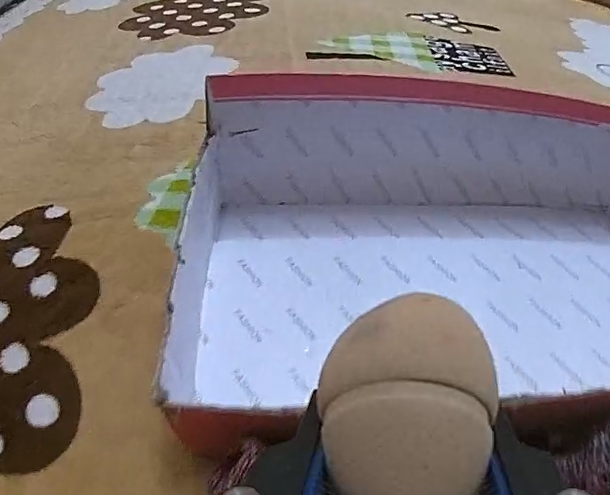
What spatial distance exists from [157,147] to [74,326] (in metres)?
0.185

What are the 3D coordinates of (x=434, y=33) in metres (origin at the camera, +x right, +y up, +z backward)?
(0.158, 0.284, -0.591)

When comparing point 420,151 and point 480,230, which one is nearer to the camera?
point 420,151

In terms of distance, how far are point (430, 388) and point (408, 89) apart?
0.631 ft

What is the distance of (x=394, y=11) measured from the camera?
0.652 meters

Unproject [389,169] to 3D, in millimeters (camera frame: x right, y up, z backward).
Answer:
(47, 45, -278)

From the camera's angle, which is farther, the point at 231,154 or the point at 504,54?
the point at 504,54

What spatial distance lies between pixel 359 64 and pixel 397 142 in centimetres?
27.4

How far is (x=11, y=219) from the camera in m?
0.328

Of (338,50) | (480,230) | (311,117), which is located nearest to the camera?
(311,117)

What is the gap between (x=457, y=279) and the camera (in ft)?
0.872

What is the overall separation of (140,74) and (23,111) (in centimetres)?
13.5

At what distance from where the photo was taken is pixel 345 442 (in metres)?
0.089

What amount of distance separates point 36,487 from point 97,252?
14.6 cm

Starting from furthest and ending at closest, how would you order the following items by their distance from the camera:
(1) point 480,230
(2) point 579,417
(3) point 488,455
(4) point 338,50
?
(4) point 338,50, (1) point 480,230, (2) point 579,417, (3) point 488,455

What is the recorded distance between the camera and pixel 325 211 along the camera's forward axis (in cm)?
30.2

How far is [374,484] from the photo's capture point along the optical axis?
8.3 centimetres

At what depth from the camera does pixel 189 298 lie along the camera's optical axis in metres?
0.228

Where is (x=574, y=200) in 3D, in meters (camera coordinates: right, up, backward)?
(0.174, 0.033, -0.287)

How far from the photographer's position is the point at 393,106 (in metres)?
0.250

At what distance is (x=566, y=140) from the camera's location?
0.257 meters

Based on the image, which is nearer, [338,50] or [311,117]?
[311,117]

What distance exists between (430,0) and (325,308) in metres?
0.661
